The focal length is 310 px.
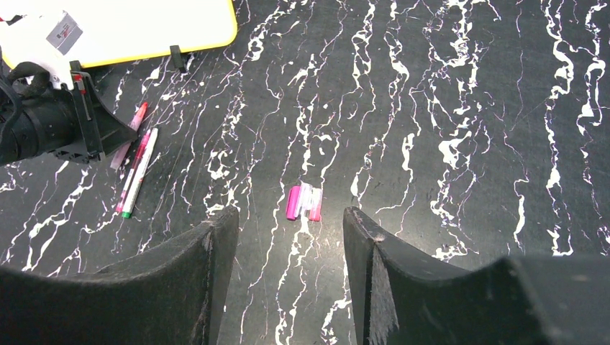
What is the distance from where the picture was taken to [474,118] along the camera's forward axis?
1.341ft

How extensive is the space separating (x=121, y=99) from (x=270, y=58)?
23.1cm

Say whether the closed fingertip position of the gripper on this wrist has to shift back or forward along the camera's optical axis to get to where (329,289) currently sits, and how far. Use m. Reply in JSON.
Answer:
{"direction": "forward", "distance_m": 0.209}

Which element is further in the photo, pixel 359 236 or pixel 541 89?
pixel 541 89

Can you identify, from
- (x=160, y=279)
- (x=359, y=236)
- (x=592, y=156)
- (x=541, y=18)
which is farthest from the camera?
(x=541, y=18)

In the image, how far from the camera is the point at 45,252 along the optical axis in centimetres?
40.1

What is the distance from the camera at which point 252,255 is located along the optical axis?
1.239ft

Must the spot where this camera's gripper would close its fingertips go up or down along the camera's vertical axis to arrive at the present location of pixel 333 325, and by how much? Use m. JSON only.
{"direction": "down", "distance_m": 0.150}

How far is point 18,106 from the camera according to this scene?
268mm

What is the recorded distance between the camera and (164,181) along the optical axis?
0.418 meters

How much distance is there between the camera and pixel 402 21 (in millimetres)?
468

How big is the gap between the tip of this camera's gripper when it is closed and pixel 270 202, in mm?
250

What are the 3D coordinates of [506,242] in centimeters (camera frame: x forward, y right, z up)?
(35.8, 23.3, -7.7)

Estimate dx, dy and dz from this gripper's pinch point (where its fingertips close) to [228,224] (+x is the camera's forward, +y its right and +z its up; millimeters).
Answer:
(-23, -23, -2)

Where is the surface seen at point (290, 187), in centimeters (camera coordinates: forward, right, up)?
(40.1, -1.9, -1.5)

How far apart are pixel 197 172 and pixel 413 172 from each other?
283 mm

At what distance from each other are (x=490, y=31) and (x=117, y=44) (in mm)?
539

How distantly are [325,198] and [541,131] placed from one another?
0.291m

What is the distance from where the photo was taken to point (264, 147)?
42.1cm

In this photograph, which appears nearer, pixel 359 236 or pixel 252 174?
pixel 359 236

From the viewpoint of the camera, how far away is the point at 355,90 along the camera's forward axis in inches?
17.21

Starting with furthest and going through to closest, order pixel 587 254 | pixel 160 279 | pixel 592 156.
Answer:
pixel 592 156, pixel 587 254, pixel 160 279

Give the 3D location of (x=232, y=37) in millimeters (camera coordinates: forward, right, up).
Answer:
(441, -103, 197)

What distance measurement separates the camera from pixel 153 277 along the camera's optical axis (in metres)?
0.066

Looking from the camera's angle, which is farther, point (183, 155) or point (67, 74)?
point (183, 155)

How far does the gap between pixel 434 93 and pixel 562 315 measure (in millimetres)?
442

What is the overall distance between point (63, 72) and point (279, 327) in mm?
348
